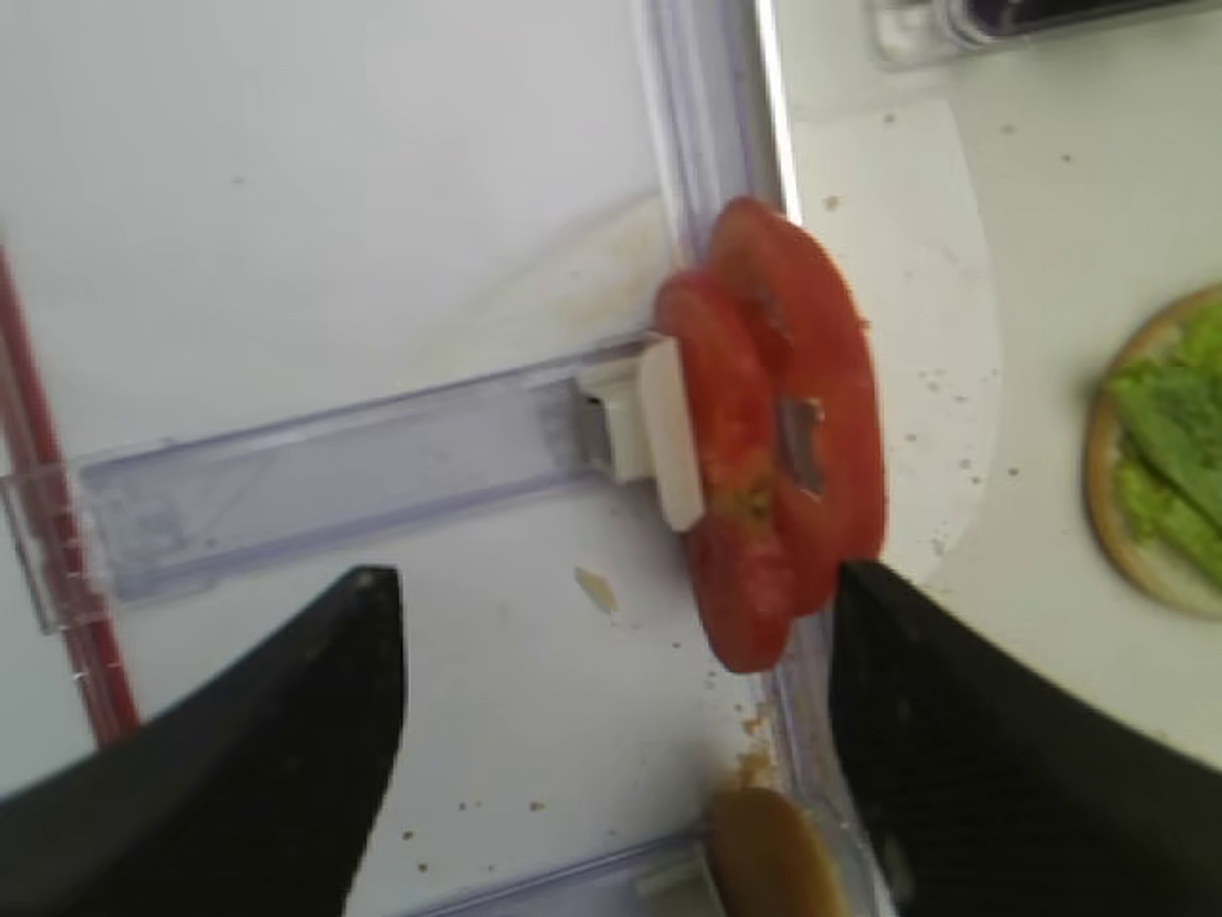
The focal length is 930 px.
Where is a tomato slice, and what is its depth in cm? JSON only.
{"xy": [739, 562], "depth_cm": 19.7}
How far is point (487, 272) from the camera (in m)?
0.23
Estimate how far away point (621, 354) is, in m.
0.24
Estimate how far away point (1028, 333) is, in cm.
25.4
